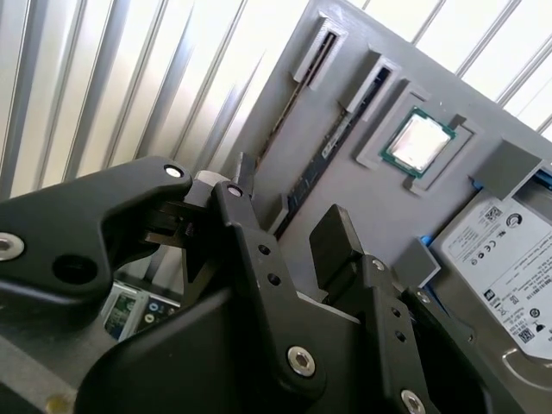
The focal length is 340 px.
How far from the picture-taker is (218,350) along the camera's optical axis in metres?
0.065

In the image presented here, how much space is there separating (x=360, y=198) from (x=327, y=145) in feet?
0.187

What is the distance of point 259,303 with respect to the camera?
0.071m

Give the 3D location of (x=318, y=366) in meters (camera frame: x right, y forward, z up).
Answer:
(0.008, 0.064, -0.030)

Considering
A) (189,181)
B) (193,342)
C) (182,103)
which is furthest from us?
(182,103)

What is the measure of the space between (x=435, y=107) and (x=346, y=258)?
0.147m

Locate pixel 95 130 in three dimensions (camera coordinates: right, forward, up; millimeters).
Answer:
(-121, 229, 51)

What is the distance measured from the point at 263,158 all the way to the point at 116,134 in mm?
102

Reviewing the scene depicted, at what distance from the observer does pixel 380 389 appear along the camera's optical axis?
67 millimetres

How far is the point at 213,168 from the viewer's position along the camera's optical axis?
24.3 cm

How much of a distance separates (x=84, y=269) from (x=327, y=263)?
0.095 m

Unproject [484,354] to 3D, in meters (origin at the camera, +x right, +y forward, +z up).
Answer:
(0.123, 0.199, -0.087)

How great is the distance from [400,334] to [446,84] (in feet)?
0.608

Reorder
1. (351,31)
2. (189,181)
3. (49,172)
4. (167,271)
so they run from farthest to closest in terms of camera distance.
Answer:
(167,271), (49,172), (351,31), (189,181)

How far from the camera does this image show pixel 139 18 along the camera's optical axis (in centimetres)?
19.8

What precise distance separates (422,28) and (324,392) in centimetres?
21.5

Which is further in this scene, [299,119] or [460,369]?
[299,119]

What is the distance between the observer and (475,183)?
24.9cm

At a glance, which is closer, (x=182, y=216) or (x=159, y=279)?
(x=182, y=216)

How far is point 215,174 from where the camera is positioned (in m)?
0.137

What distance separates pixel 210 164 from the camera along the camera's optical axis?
24.1cm

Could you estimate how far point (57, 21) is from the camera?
0.647ft

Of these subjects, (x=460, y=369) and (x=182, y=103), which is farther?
(x=182, y=103)
